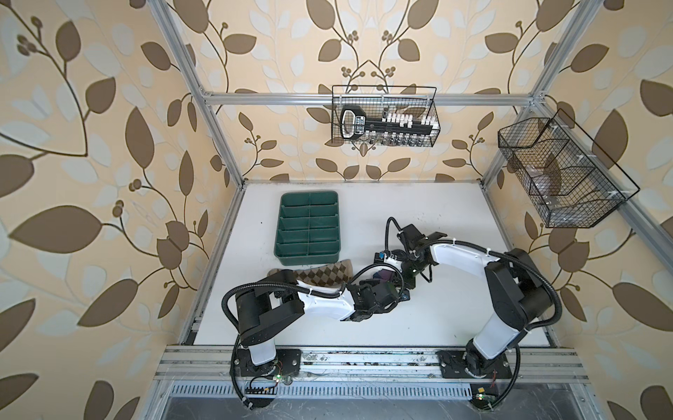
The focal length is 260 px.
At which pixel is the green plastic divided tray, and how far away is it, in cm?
(307, 232), 97.2 cm
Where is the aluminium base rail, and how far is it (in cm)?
(413, 373), 74.2 cm
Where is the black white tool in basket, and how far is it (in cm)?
(400, 129), 84.2 cm
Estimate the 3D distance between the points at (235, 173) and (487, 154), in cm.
114.4
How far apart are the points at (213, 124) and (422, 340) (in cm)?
107.4
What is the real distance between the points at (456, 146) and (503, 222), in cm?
39.9
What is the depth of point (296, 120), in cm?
101.1
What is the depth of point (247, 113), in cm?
99.8
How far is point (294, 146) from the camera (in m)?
1.102
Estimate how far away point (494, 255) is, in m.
0.532
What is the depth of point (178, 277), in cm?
84.5
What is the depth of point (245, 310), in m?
0.467
